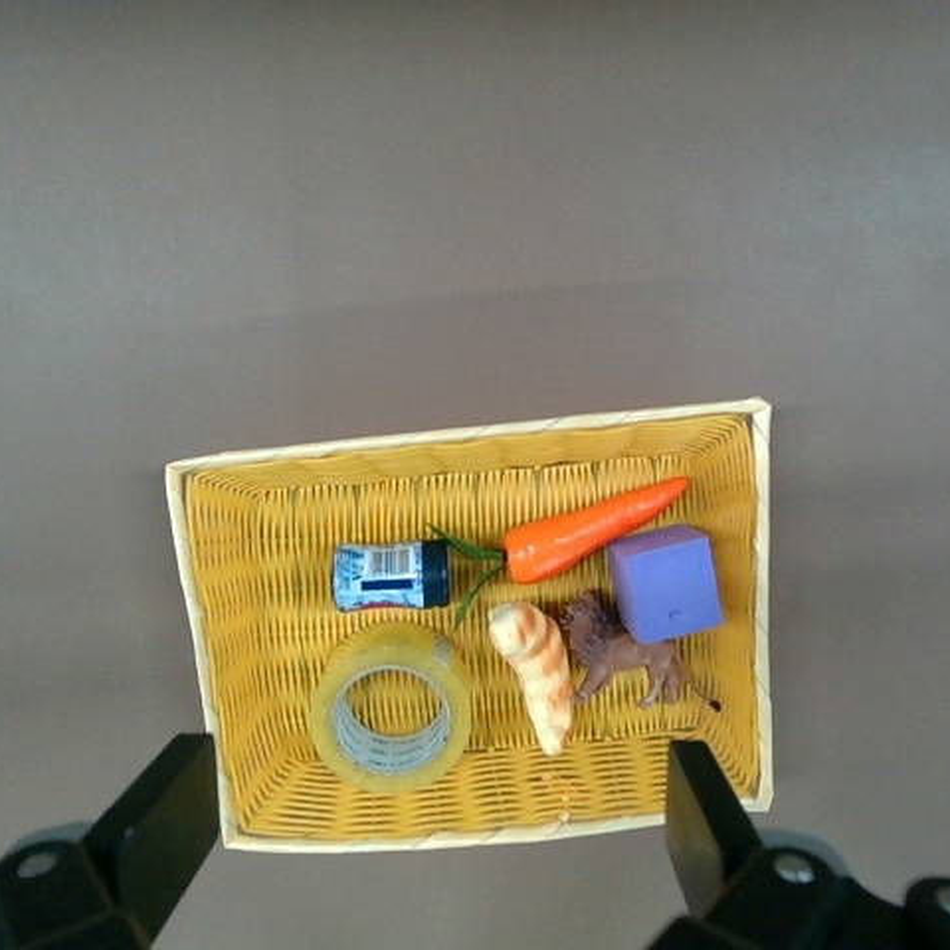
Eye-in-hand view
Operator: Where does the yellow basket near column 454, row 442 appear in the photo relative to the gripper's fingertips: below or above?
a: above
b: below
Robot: a
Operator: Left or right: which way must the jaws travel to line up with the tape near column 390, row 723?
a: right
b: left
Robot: b
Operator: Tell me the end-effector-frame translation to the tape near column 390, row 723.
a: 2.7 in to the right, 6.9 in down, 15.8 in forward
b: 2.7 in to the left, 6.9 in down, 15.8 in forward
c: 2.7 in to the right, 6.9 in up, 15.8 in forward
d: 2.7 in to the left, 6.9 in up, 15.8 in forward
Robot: b
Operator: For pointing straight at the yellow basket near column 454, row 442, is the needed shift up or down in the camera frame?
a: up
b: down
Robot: a
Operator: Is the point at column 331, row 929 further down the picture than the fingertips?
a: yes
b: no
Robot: a
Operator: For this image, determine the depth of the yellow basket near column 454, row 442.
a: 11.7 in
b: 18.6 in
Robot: b
